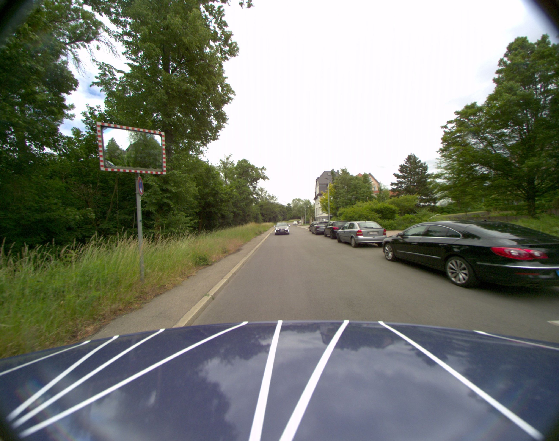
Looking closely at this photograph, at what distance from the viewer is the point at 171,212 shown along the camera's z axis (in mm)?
9769

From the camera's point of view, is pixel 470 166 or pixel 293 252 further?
pixel 470 166

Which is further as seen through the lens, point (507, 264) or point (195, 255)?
point (195, 255)

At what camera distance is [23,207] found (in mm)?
8926

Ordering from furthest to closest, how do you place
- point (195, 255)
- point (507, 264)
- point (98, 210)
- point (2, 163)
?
1. point (98, 210)
2. point (2, 163)
3. point (195, 255)
4. point (507, 264)

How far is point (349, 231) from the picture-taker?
1118 cm

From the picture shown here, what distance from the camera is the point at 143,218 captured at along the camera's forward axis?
16.6 meters

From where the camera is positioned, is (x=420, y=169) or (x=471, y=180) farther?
(x=420, y=169)

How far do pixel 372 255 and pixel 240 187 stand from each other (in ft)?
134

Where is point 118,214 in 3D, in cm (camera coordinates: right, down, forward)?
(-1216, -62, 1476)

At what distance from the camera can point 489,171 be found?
46.3 ft

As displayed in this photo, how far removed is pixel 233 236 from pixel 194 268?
762 centimetres

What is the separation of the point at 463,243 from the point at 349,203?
114ft

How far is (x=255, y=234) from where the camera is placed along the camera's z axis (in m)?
20.4

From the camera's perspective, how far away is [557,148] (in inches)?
401

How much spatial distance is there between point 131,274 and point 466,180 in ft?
60.8

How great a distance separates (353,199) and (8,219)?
37.8 m

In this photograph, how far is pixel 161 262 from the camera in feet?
17.7

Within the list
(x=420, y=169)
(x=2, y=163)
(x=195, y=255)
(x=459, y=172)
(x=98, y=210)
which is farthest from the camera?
(x=420, y=169)

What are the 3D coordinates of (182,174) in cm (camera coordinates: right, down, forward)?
(-478, -235, 958)

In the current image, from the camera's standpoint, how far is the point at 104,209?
1740 centimetres

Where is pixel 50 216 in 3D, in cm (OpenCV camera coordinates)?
(-1083, -31, 924)

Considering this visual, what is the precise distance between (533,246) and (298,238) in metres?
15.7
